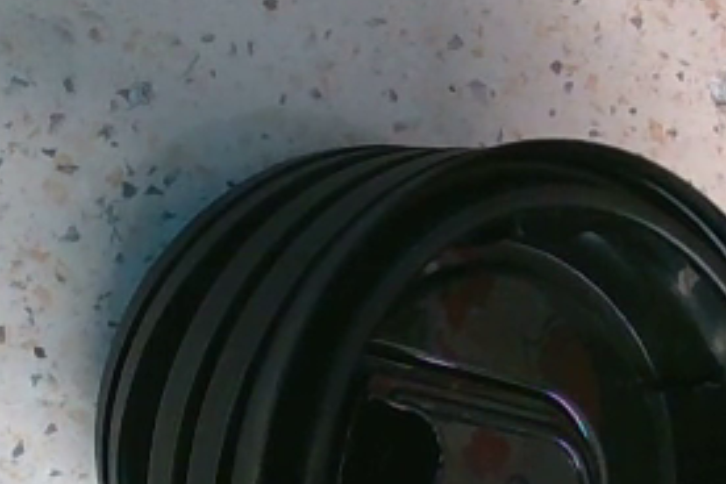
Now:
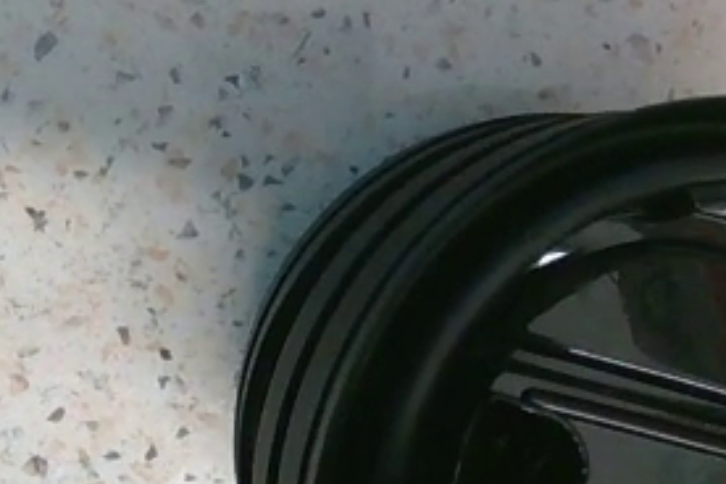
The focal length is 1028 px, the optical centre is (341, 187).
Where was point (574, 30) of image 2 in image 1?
[426, 72]
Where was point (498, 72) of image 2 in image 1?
[361, 104]
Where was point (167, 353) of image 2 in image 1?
[41, 352]
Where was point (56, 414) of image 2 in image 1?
out of view
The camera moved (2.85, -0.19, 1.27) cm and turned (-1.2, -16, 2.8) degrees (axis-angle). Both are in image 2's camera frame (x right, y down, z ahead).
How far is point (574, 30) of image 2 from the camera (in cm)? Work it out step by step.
Same point in image 1: (426, 72)
Lens distortion: small
Without the rotation = (426, 72) rotated by (1.2, 16, -2.8) degrees = (724, 30)
Shift in x = 724 - 574 = 150 px
Pixels from centre = 724 - 341 = 383 px
Depth = (focal length * move right - pixels from centre * move ahead) / shift = (1028 * 2.85 - 383 * 1.27) / 150 = (2929.8 - 486.41) / 150 = 2443.39 / 150 = 16.3 cm
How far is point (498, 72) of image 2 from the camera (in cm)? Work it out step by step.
Same point in image 1: (361, 104)
Lens distortion: small
Without the rotation = (361, 104) rotated by (1.2, 16, -2.8) degrees = (653, 70)
Shift in x = 653 - 498 = 155 px
Pixels from centre = 653 - 341 = 312 px
Depth = (focal length * move right - pixels from centre * move ahead) / shift = (1028 * 2.85 - 312 * 1.27) / 155 = (2929.8 - 396.24) / 155 = 2533.56 / 155 = 16.3 cm
